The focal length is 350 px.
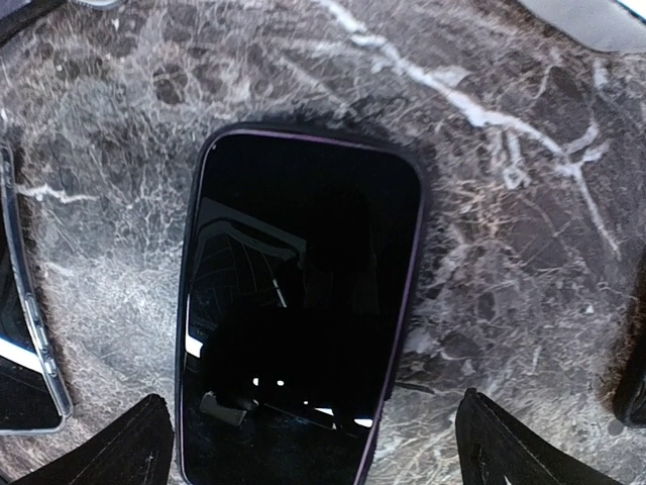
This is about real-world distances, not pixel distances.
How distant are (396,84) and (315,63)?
1.15 inches

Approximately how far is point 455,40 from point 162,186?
122 millimetres

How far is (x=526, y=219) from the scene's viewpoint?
0.110 metres

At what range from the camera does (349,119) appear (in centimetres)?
11.1

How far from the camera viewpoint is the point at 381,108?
0.110 metres

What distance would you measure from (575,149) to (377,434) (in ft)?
0.434

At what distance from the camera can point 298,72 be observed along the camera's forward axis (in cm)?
11.1

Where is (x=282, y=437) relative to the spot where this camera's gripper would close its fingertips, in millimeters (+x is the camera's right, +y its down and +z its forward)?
(-12, 17, 17)

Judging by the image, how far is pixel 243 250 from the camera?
0.106 m

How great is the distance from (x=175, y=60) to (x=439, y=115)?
0.330 feet

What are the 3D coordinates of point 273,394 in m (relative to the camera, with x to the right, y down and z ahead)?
(-0.014, 0.051, 0.109)

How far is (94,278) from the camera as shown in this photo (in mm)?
124

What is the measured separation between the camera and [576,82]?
0.335 feet

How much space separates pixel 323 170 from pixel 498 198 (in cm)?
6.3

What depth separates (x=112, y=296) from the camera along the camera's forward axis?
0.408ft

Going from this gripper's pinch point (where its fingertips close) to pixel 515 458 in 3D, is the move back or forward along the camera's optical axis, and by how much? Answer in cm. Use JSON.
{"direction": "back", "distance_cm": 3.3}

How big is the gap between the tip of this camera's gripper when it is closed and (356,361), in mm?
23

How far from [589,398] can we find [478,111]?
0.138 meters

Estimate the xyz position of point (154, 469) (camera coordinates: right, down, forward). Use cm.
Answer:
(-4.7, 6.6, 7.9)

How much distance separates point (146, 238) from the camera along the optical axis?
4.75 inches

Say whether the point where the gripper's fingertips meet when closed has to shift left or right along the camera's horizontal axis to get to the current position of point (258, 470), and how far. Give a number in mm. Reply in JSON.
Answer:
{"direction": "left", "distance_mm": 21}

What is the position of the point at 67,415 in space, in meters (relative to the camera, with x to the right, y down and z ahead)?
(-0.121, 0.084, 0.125)
